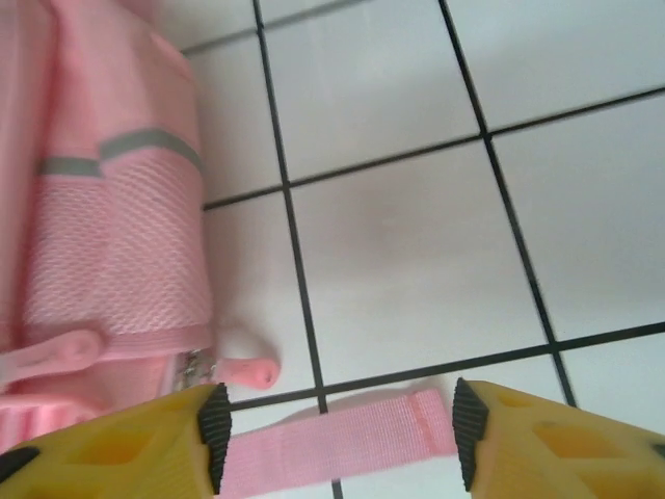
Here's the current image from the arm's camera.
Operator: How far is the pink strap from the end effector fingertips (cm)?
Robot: 9.2 cm
